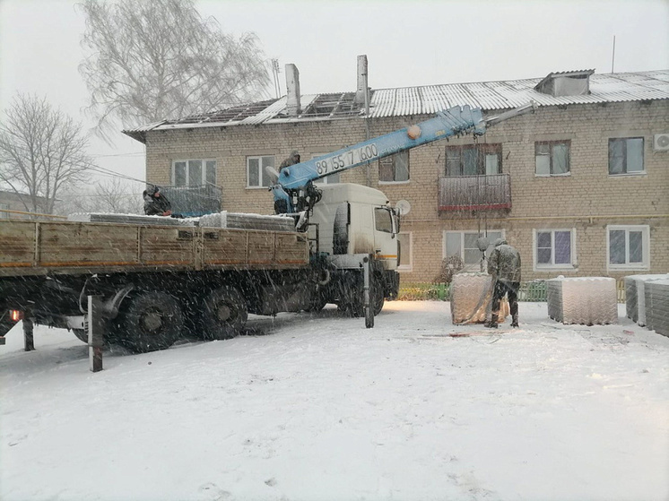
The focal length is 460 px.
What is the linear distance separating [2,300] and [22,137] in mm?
19997

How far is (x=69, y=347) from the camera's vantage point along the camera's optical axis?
7973 mm

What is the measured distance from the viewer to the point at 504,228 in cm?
1759

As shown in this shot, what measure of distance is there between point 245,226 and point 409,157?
11.1 meters

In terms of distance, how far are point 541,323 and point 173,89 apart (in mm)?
22540

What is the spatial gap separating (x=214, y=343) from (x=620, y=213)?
15873mm

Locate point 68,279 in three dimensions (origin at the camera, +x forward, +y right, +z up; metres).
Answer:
(6.19, -3.56, -0.38)

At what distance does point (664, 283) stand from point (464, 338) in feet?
12.3

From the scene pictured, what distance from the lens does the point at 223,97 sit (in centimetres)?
2595

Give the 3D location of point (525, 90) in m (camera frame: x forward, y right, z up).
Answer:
(19.95, 8.27, 6.93)

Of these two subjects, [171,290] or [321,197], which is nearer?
[171,290]

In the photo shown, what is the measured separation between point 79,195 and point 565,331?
32.2 metres

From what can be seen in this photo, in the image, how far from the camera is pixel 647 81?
19500 mm

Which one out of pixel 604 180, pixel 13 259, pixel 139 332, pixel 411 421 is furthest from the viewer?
pixel 604 180

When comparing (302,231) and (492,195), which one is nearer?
(302,231)

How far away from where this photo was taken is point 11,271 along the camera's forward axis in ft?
17.6

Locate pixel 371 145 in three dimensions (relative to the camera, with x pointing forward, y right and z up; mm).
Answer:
(10609, 855, 2409)

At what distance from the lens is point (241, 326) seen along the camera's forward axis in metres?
8.41

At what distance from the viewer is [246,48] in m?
25.6

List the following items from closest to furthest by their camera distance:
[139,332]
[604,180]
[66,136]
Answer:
[139,332], [604,180], [66,136]

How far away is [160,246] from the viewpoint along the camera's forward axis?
6906mm

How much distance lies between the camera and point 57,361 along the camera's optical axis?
6.76 metres

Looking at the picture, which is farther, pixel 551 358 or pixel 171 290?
pixel 171 290
